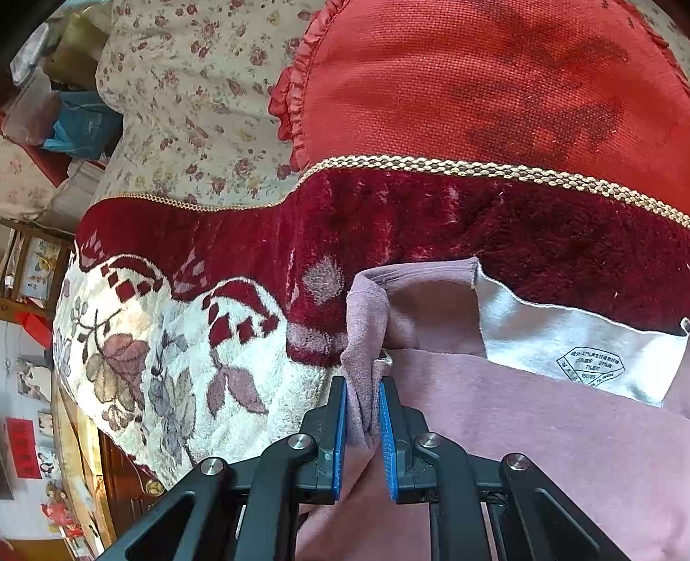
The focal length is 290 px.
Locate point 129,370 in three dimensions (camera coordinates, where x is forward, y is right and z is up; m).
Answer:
(0.328, -0.332, -0.125)

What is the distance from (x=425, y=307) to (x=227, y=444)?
8.43 inches

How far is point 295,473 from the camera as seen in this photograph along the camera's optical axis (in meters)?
0.063

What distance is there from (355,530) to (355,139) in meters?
0.244

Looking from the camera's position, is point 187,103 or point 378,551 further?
point 187,103

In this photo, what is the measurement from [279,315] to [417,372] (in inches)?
5.08

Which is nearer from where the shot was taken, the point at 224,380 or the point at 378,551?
the point at 378,551

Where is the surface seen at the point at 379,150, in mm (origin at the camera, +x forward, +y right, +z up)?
(168, 21, 83)

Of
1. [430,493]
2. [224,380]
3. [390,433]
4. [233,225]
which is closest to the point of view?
[430,493]

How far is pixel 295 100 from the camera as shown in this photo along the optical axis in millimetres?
205

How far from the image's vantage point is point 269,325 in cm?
23.7

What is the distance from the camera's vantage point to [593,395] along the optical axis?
11.1 cm

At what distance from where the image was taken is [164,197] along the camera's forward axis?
37.8 centimetres

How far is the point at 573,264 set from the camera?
4.48 inches

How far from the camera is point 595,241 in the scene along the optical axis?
0.343ft

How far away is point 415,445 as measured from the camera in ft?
0.230

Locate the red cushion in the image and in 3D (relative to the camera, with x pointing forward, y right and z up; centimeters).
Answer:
(493,86), at (11.0, 7.6, 10.6)

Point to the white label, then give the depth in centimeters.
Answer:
[581, 349], 11.5 centimeters

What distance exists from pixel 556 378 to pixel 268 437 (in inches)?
8.29
